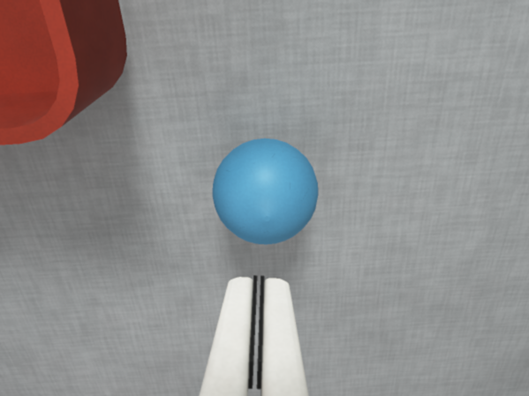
Looking at this photo, what's the depth of the ball at pixel 265,191? Measure in centimeters. Round it.
=> 13 cm or so.
Which one is closer to the fingertips here, the point at 306,289 or the point at 431,317?
=> The answer is the point at 306,289.
Hand frame: the ball at pixel 265,191's up/down offset from the tool axis? Measure in centimeters. Round it.
=> Shift 1 cm up to line up.
How big is the gap between the gripper tips and the point at 335,125? Measure in centimeters. Round it.
=> It measures 8 cm.
